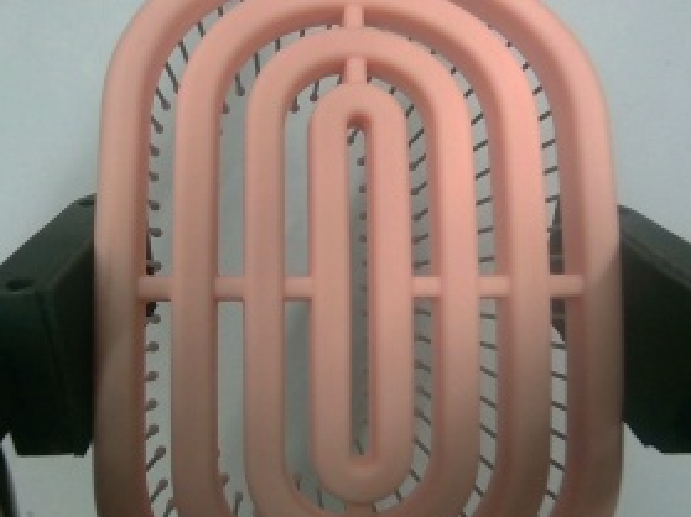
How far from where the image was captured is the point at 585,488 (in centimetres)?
7.4

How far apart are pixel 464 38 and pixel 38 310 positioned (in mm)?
66

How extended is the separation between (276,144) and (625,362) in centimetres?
5.8

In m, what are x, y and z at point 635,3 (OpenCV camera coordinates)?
(0.085, -0.075, 0.161)

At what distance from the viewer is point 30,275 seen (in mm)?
63

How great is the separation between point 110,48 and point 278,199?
0.381ft

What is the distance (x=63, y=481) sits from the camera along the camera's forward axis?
0.488 ft

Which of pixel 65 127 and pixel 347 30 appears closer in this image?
pixel 347 30

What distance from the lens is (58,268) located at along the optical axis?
0.213 ft

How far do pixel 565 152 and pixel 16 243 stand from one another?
0.148 m

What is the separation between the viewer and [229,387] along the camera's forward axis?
0.495ft

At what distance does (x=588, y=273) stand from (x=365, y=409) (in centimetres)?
9.2

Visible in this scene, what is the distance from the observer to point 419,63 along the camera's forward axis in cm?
7.7

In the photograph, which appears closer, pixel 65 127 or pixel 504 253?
pixel 504 253

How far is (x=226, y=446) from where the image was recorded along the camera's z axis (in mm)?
150

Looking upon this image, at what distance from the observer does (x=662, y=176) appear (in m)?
0.158

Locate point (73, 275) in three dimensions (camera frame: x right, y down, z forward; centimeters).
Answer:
(-3.4, 0.2, 6.6)

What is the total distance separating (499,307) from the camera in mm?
76

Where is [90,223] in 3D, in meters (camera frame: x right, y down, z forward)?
(-0.038, -0.005, 0.078)

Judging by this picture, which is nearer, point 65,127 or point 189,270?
point 189,270
